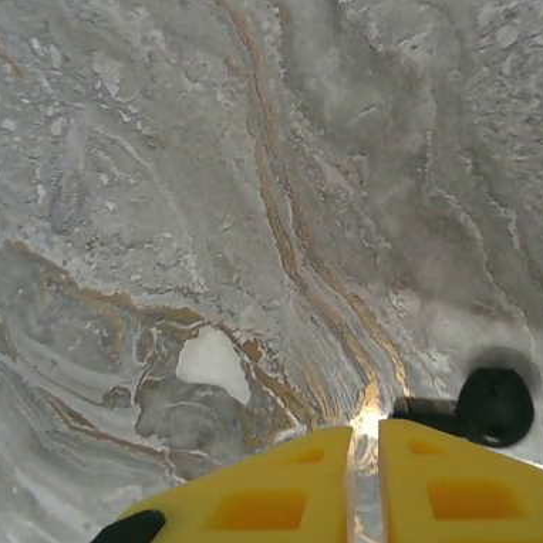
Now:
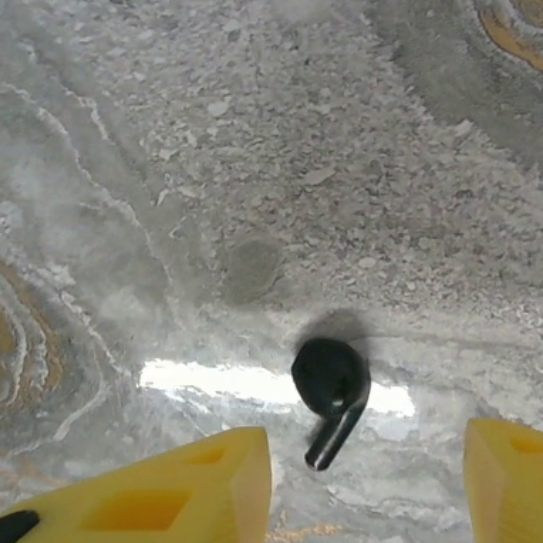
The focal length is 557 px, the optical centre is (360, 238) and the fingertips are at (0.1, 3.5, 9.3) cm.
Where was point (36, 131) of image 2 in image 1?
[453, 232]
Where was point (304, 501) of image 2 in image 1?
out of view
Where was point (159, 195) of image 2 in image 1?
out of view
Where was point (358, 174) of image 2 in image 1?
out of view
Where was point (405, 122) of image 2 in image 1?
out of view
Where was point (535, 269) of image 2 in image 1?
out of view
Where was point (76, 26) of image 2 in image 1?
[516, 145]
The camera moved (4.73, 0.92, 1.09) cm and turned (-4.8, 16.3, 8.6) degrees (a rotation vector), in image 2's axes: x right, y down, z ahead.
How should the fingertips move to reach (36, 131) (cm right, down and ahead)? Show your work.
In image 1: (453, 232)
Lens distortion: small
With the camera's turn undone = (453, 232) rotated by (4.8, -16.3, -8.6) degrees = (288, 183)
Parallax in x = 288 - 36 = 252 px
Pixels from centre = 288 - 360 = -72 px
Depth = (focal length * move right - pixels from centre * move ahead) / parallax = (557 * 4.73 - (-72) * 1.09) / 252 = (2634.61 - (-78.48)) / 252 = 2713.09 / 252 = 10.8 cm
Right of the camera = (x - centre x) * depth / focal length = (36 - 360) * 10.8 / 557 = -6.3 cm
Down from the camera = (y - centre y) * depth / focal length = (131 - 238) * 10.8 / 557 = -2.1 cm
From the fingertips = (right, down, depth) - fingertips = (-6.3, -2.1, 10.8) - (0.1, 3.5, 9.3) = (-6.4, -5.6, 1.5) cm
Between the fingers? no
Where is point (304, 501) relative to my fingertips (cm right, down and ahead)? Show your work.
In image 1: out of view, so can't triangulate
Estimated depth: about 13.3 cm
Right of the camera = (x - centre x) * depth / focal length = (304 - 360) * 13.3 / 557 = -1.3 cm
Down from the camera = (y - centre y) * depth / focal length = (501 - 238) * 13.3 / 557 = 6.3 cm
From the fingertips = (right, down, depth) - fingertips = (-1.3, 6.3, 13.3) - (0.1, 3.5, 9.3) = (-1.4, 2.8, 4.0) cm
Between the fingers? no
